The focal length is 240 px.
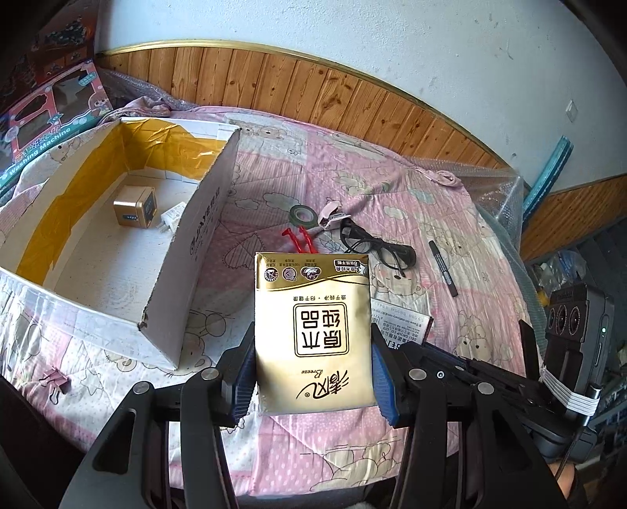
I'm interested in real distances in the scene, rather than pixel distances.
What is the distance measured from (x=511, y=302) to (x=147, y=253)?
79.9 cm

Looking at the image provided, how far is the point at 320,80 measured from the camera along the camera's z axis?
1.763ft

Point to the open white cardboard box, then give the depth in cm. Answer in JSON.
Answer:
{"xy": [203, 219], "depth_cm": 23.7}

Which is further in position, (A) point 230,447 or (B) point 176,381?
(B) point 176,381

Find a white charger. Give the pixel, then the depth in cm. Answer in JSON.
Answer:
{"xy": [170, 217], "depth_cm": 28.8}

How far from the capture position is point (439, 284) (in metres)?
0.42

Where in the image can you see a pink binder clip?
[57,381]

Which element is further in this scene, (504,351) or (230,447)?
(504,351)

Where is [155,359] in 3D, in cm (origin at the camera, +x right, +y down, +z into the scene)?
(-14.4, 8.6, 17.3)

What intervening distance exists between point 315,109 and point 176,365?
717 millimetres

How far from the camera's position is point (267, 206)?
0.39m

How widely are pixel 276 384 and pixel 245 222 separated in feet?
0.99

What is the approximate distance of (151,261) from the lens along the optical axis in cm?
26.3

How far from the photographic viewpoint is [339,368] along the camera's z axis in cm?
9.6

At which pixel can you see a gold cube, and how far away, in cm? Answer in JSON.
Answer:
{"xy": [135, 207], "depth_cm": 25.2}

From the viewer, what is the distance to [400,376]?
0.253 feet

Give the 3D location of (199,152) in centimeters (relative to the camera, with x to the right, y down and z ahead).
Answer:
(-18.2, -18.1, 32.5)

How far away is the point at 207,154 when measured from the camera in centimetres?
32.8

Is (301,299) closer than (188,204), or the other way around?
(301,299)

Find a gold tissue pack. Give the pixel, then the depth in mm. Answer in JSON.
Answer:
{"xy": [313, 305], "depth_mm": 101}

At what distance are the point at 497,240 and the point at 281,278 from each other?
2.708 feet

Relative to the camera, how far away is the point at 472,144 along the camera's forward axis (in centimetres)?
66.1
